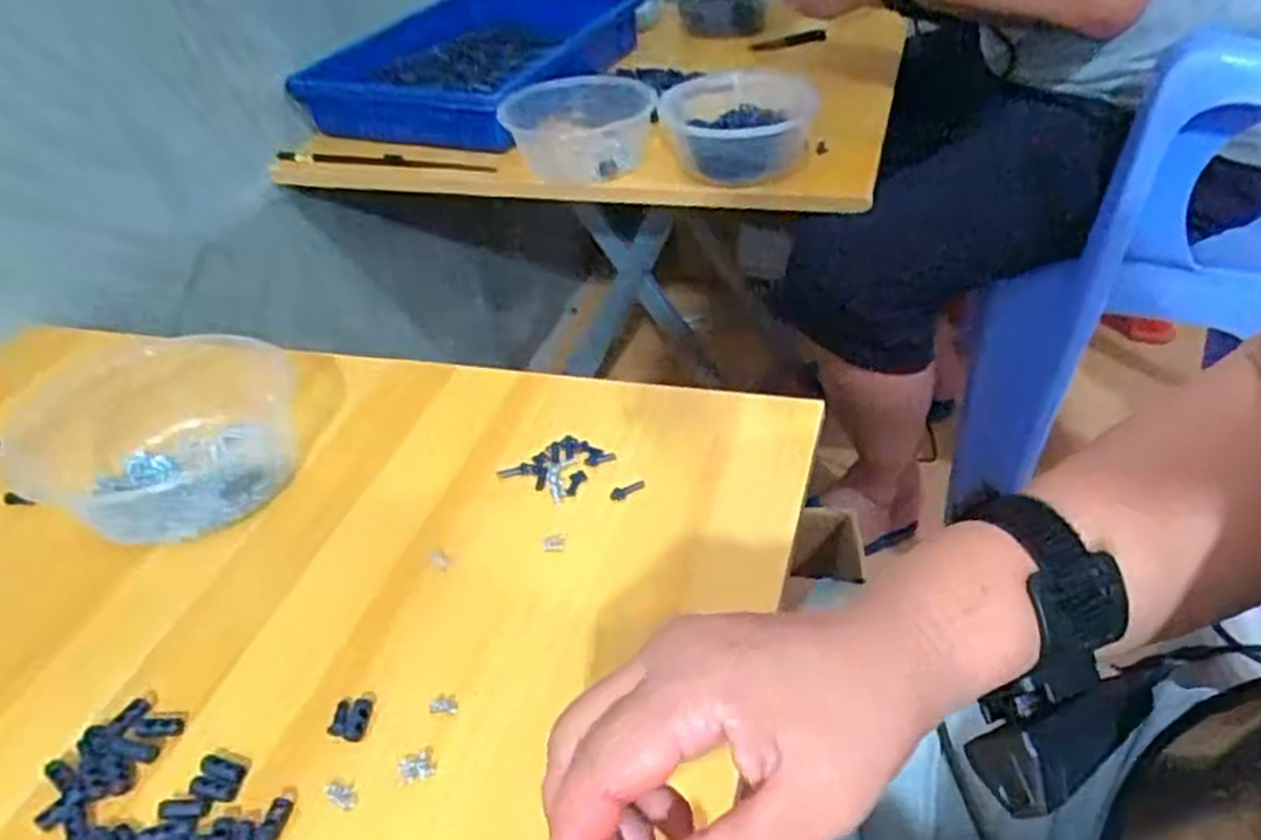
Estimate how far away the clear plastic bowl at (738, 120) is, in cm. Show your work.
Endpoints: (656, 111), (818, 111)
True size ≈ 14.6 cm
Size in pixels = 818 - 656 = 162 px
Focal length ≈ 850 px
Distance from the camera = focal length · true size / size in pixels = 850 · 14.6 / 162 = 76.6 cm
